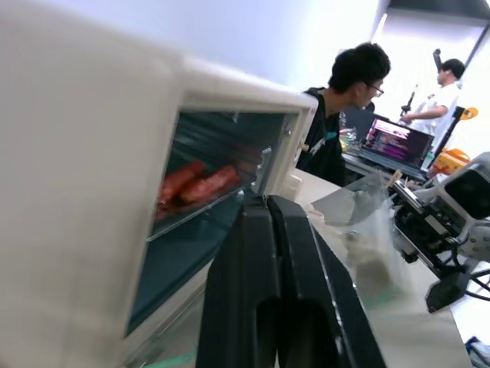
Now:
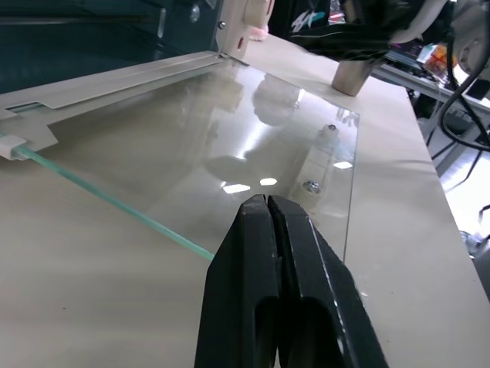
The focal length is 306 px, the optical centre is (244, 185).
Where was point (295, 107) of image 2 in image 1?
hidden
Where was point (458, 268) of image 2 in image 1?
out of view
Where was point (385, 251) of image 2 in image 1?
out of view
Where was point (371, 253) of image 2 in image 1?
out of view
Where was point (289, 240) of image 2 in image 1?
on the gripper
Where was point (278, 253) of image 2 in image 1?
on the gripper
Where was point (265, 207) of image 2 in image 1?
on the gripper
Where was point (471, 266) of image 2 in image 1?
out of view
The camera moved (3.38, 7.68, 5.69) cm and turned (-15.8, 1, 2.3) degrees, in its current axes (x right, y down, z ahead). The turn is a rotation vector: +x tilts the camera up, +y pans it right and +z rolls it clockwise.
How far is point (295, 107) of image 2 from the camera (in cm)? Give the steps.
In image 1: hidden, so can't triangulate
Depth by eye: about 36.4 cm
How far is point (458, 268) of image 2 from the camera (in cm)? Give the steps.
In image 1: out of view, so can't triangulate
Depth by eye: about 22.6 cm
